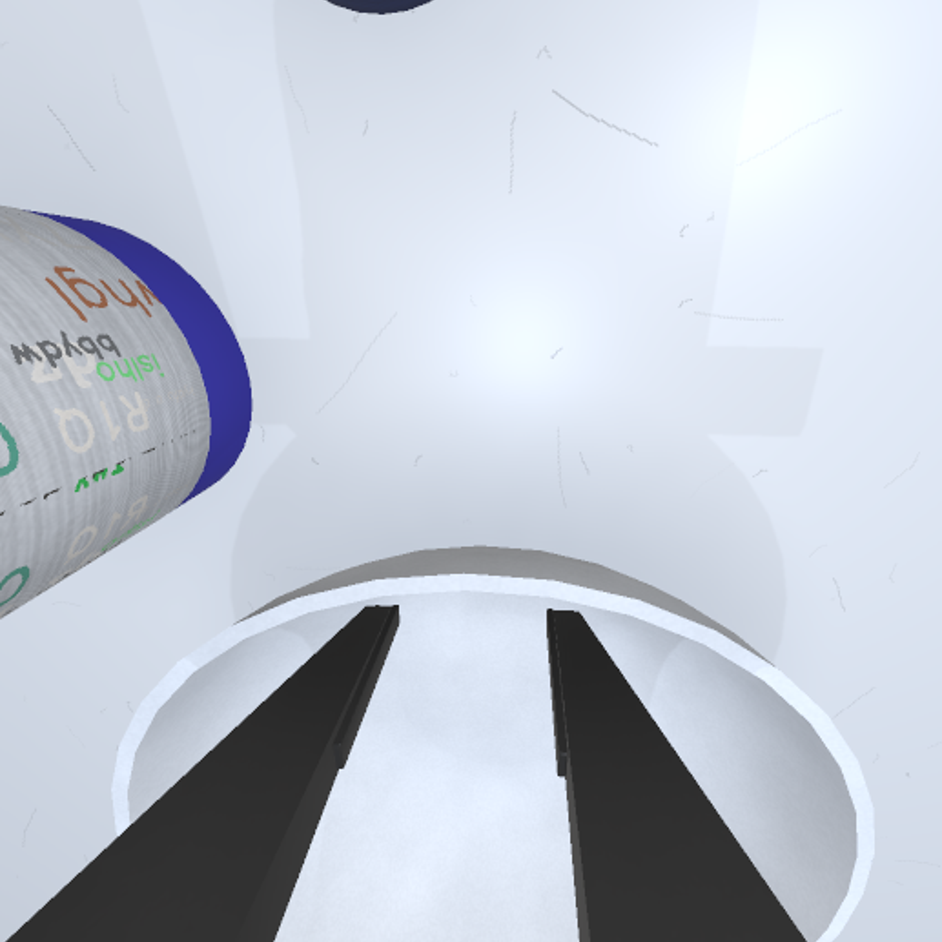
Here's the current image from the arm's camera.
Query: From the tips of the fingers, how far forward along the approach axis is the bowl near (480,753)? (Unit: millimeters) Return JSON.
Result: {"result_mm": 19}
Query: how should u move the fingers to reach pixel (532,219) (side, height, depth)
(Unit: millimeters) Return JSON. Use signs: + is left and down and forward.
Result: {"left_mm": -13, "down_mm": -84, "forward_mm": 18}
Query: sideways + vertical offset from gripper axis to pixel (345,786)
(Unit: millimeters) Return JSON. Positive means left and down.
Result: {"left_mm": 41, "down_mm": 70}
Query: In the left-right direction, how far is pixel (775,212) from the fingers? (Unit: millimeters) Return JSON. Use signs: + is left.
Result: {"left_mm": -62}
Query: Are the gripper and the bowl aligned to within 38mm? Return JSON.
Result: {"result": false}
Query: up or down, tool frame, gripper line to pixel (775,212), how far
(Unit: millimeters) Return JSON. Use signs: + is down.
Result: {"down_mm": -85}
